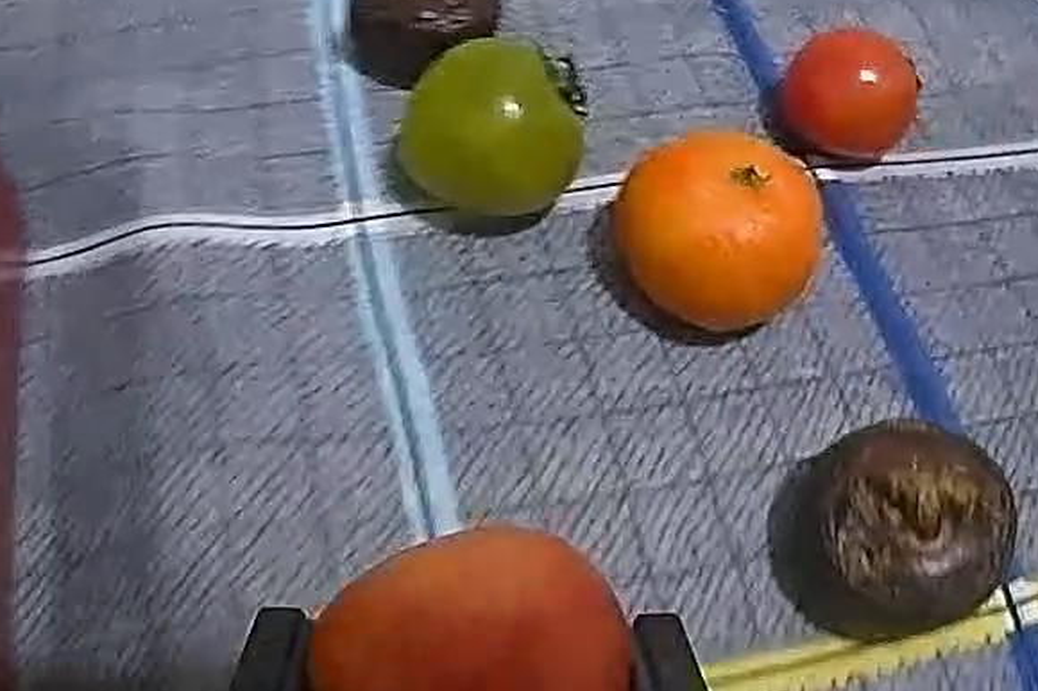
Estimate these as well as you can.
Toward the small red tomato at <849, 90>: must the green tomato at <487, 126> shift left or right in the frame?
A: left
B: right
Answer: B
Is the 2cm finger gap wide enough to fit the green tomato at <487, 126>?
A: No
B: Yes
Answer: A
